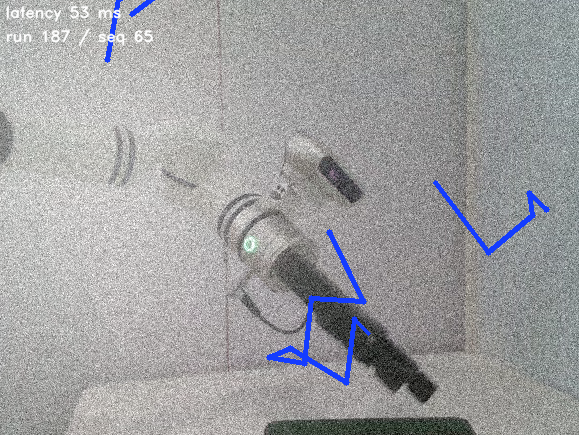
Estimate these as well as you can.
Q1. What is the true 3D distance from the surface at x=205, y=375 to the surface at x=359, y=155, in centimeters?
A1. 41.7

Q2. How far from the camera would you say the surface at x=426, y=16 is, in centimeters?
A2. 89.4

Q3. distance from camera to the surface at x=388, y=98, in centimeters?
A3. 91.3

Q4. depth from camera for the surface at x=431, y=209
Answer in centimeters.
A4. 97.5

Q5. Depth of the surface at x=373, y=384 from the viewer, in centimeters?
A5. 83.3

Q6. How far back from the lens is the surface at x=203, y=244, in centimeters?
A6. 83.2

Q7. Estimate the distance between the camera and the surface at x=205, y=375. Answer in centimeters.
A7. 85.3

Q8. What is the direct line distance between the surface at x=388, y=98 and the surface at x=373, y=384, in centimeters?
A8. 44.5

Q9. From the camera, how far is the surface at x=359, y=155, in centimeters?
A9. 91.4

